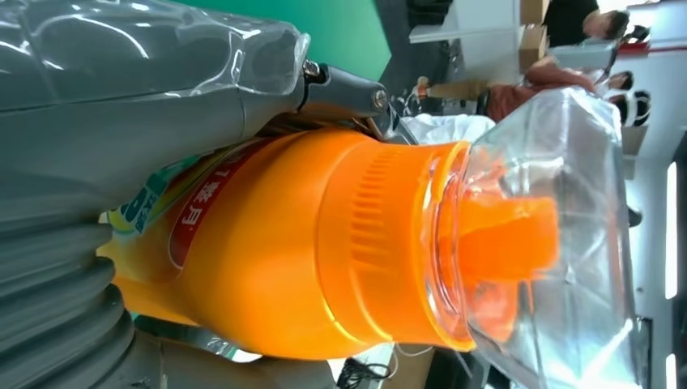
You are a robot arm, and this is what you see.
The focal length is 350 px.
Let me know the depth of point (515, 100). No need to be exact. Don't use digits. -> two hundred eleven centimetres
